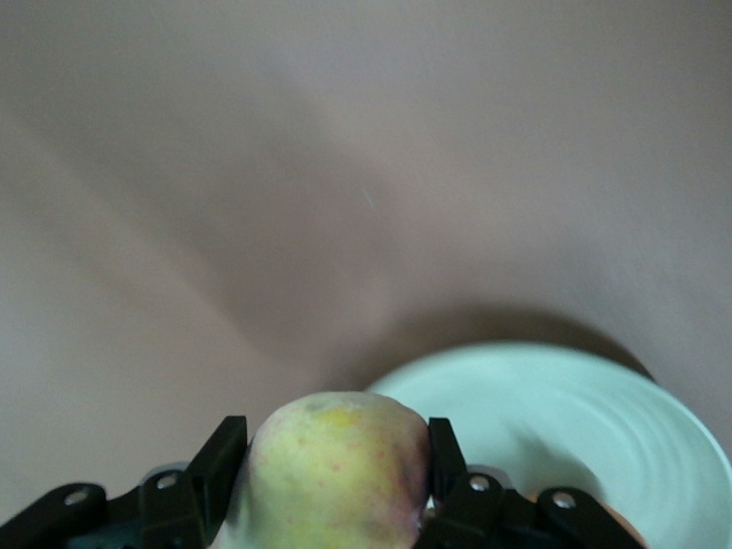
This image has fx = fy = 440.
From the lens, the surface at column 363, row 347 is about 26.2 centimetres away.
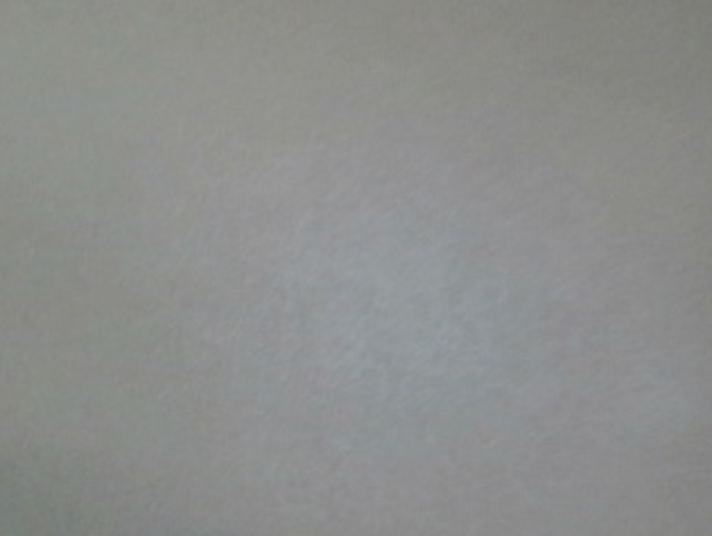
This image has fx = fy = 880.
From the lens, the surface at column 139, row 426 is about 24.5 centimetres away.
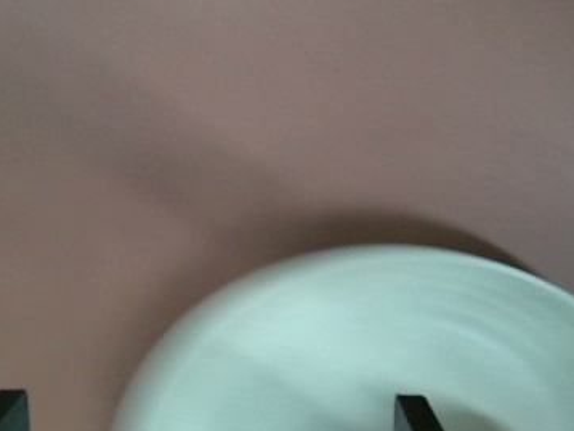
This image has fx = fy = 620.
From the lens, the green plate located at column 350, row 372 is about 26.8 centimetres away.
